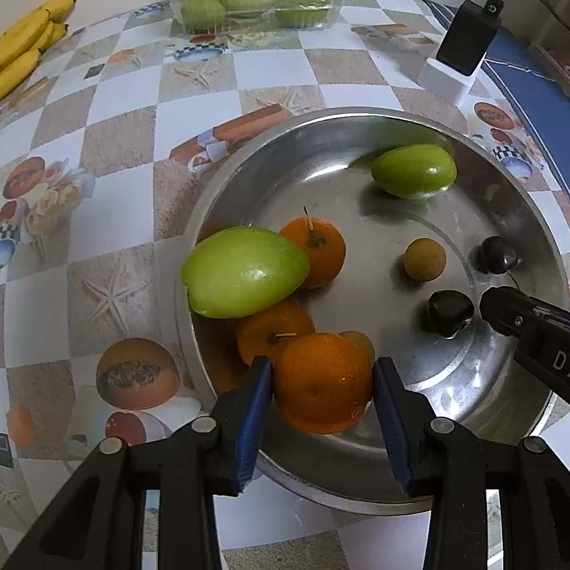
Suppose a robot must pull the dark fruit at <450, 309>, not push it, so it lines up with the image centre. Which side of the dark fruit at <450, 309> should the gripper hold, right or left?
Left
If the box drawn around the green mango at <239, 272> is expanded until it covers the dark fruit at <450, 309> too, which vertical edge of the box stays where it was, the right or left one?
Left
